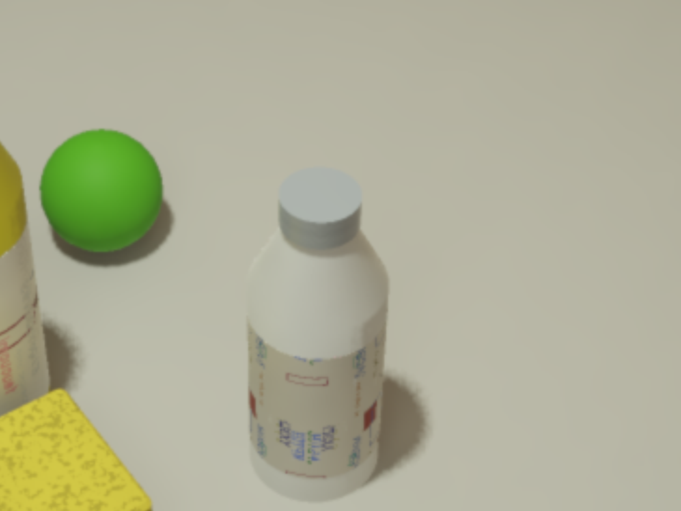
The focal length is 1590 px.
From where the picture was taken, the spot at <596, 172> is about 0.800 m away.
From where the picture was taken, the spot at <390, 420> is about 0.679 m away.
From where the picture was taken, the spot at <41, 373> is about 0.652 m away.
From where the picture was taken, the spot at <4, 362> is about 0.623 m away.
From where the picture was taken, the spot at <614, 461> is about 0.667 m away.
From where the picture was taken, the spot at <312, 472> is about 0.634 m away.
